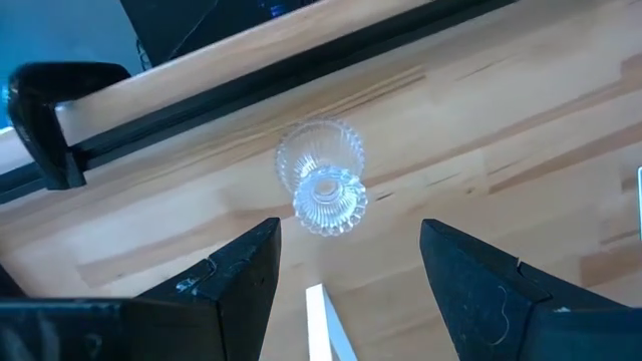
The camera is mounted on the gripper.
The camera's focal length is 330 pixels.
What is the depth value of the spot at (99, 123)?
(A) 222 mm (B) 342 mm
A
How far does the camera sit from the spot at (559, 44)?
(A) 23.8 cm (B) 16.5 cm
A
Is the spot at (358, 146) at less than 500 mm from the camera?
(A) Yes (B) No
A
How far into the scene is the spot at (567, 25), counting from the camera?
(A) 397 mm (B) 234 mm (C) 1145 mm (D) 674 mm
B
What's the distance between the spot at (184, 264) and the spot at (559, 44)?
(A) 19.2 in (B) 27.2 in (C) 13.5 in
C
